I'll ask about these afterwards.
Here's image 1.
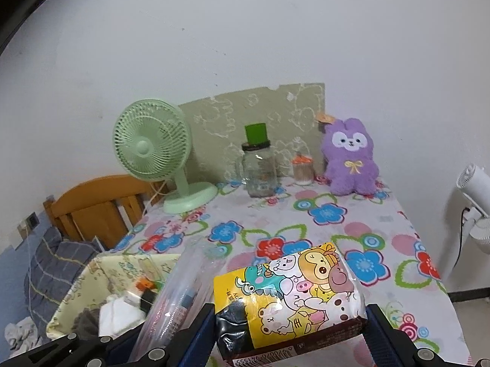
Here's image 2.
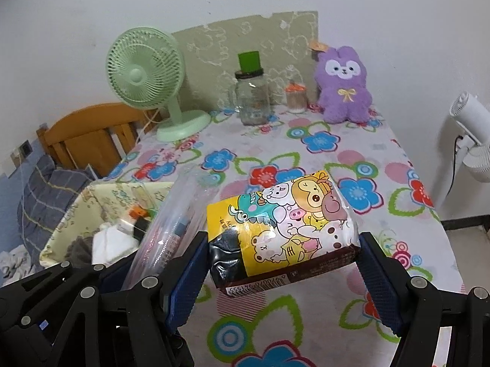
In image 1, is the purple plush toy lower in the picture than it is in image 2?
Yes
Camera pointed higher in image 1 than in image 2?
Yes
